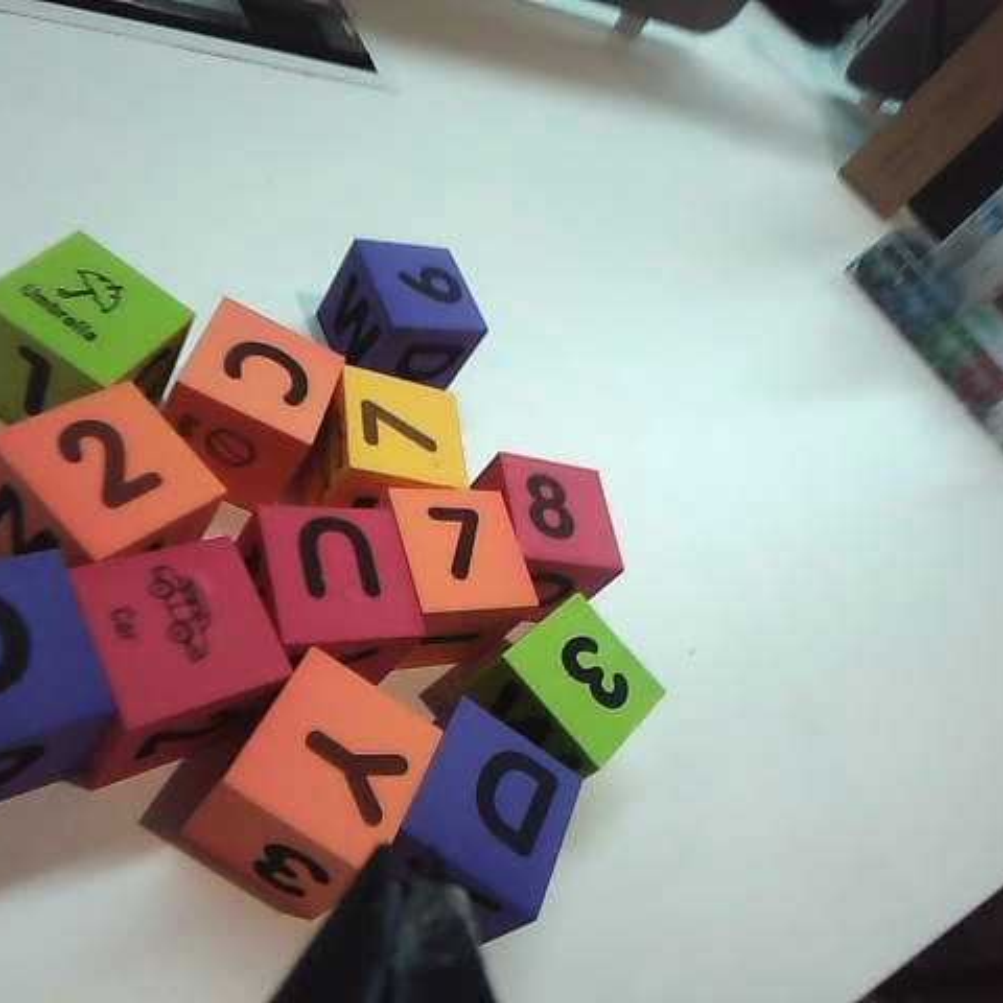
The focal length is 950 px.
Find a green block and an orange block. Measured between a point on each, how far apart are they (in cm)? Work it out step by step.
Green block: pixel (584, 690), depth ~ 33.5 cm
Orange block: pixel (322, 782), depth ~ 26.9 cm
Offset across the image ~ 8.1 cm
Depth offset = 33.5 - 26.9 = 6.6 cm
Total distance = sqrt(offset across the image**2 + depth offset**2) = sqrt(8.1**2 + 6.6**2) = 10.4 cm
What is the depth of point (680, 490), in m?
0.51
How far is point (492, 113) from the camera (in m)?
0.64
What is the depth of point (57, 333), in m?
0.31
